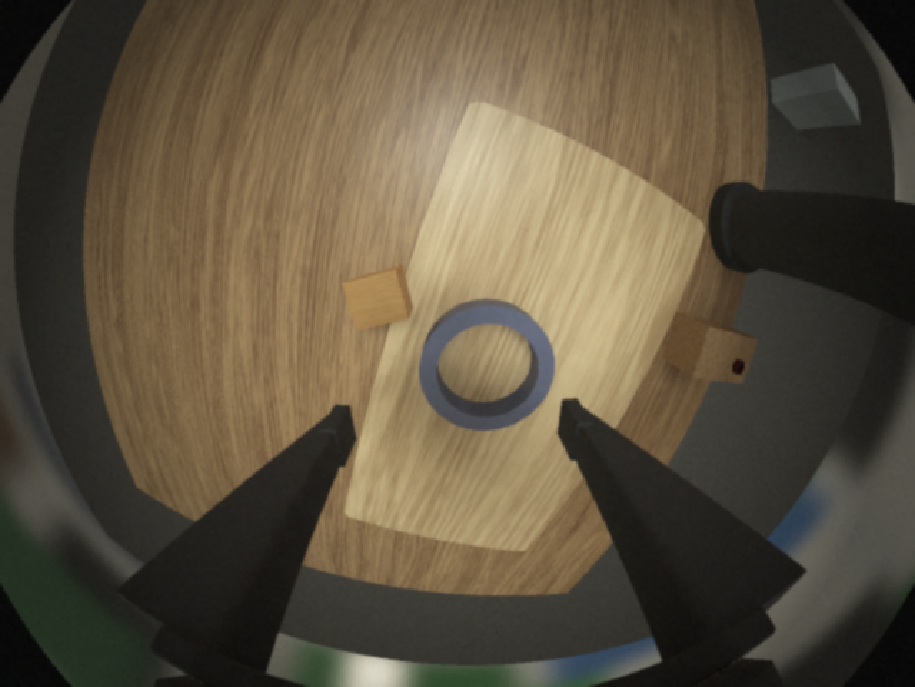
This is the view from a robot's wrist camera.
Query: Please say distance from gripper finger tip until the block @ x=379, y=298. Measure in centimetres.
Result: 13.1 cm
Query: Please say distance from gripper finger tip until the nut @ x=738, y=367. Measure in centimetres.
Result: 27.2 cm
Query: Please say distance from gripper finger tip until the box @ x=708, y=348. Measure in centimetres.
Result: 23.5 cm
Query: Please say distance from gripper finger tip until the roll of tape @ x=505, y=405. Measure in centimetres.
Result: 16.4 cm
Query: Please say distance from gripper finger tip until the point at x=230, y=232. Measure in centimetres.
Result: 25.4 cm
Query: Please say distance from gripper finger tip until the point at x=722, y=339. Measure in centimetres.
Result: 24.9 cm
